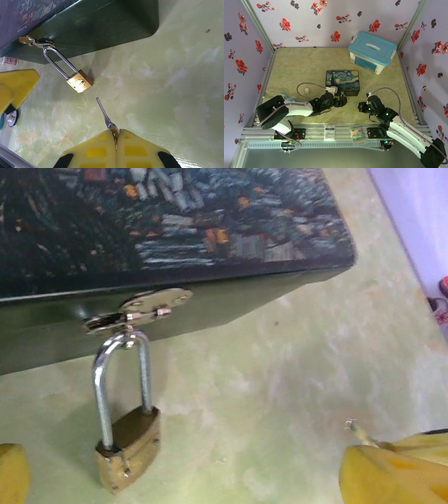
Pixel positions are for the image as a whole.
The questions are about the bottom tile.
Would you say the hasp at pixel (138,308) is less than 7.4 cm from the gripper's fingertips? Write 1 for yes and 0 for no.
1
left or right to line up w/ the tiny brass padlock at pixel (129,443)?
Left
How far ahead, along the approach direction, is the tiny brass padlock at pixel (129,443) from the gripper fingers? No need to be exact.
3 cm
